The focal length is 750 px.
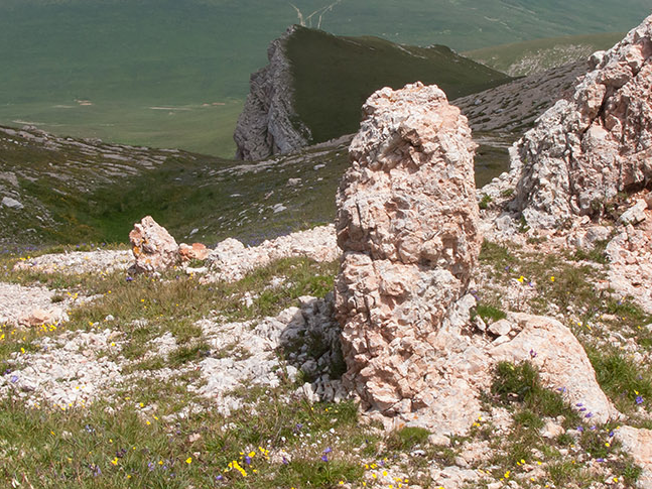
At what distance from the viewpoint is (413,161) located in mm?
12813

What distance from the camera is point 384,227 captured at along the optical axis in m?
12.5

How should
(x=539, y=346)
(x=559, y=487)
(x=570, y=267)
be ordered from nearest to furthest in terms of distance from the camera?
(x=559, y=487) < (x=539, y=346) < (x=570, y=267)

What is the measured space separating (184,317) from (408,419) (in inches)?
243

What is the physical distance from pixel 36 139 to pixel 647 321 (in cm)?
7102

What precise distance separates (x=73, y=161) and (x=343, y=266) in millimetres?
60987

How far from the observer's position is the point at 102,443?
1076cm

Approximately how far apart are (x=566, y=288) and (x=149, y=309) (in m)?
9.21

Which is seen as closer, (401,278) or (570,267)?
(401,278)

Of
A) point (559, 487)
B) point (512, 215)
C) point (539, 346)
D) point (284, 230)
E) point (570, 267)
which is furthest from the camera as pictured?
point (284, 230)

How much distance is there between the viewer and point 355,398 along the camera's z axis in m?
12.5

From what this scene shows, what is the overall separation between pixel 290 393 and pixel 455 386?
110 inches

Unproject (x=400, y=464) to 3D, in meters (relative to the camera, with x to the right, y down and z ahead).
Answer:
(1.11, 3.21, 11.07)

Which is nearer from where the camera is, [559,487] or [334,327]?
[559,487]

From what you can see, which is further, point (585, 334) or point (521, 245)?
point (521, 245)

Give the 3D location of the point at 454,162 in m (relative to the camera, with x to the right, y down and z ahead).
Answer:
(2.21, -1.39, 12.59)

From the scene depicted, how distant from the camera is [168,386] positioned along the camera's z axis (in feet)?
43.7

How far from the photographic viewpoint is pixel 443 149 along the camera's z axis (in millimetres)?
12651

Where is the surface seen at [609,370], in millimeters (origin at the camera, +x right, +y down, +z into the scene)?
(5214, 2306, 13637)

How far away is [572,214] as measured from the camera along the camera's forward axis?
18800mm

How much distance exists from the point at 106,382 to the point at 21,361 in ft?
5.85

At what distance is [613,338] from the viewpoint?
48.2 ft

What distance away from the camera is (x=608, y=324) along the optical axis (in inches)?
599
